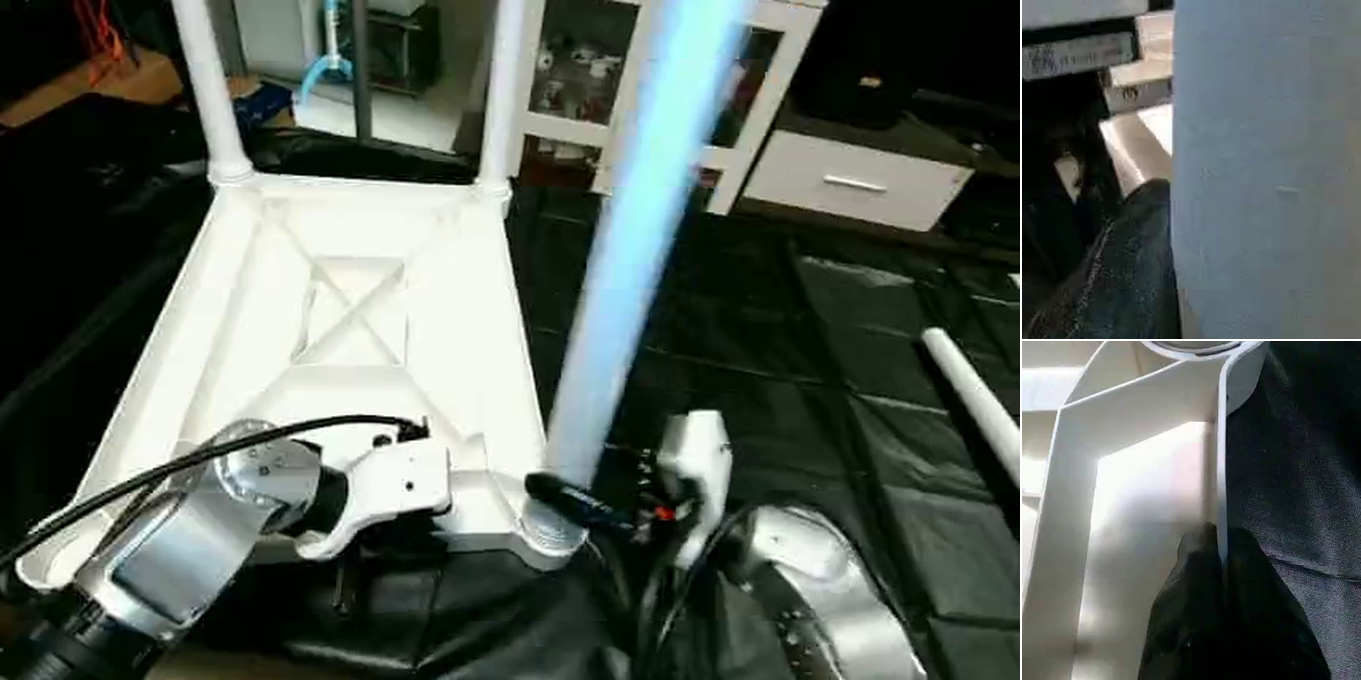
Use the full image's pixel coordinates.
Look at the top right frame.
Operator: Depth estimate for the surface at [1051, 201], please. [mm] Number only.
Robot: 231
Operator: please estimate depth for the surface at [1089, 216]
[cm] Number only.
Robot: 23.9
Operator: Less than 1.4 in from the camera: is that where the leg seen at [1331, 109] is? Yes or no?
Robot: No
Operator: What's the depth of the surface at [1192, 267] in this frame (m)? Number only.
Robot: 0.066
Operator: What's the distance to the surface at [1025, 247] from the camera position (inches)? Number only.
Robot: 10.7
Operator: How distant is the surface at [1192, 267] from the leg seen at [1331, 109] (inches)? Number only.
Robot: 1.1
